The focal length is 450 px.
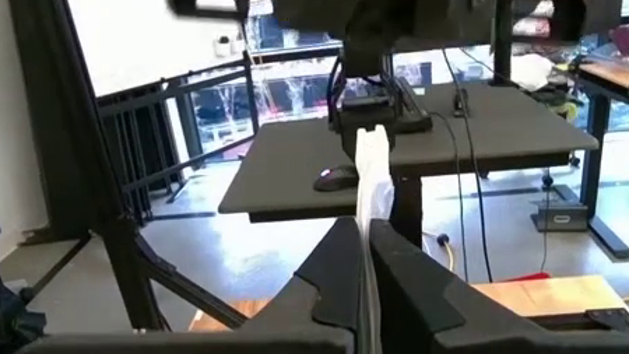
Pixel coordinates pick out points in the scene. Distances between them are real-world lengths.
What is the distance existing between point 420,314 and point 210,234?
2.808 meters

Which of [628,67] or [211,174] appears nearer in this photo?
[628,67]

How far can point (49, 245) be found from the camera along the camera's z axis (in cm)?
290.5

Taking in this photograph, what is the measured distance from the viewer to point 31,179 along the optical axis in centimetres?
287.0

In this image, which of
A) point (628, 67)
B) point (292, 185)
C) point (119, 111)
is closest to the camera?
point (292, 185)

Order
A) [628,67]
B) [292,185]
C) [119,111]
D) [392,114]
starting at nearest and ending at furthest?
[392,114], [292,185], [628,67], [119,111]

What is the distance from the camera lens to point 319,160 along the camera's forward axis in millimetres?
1176

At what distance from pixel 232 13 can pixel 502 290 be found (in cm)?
79.3

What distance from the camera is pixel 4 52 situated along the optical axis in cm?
268.3

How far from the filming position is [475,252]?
227.7cm

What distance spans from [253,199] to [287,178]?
118mm

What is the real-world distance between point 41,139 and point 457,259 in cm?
253.2

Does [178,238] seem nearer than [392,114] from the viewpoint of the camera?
No

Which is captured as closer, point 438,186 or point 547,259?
point 547,259

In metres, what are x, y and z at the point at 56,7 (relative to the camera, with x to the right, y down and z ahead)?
(-0.297, -0.195, 0.513)

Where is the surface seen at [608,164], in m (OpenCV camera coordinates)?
(1.983, -0.086, 3.002)

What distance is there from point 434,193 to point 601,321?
7.203 ft

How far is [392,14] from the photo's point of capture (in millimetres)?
185

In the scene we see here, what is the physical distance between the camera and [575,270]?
81.38 inches

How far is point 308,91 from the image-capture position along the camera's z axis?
3.494m

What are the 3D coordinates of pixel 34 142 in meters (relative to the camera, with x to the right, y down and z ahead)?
(-1.770, -0.222, 2.852)

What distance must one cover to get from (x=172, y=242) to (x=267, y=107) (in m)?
1.333

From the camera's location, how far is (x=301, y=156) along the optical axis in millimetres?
1227
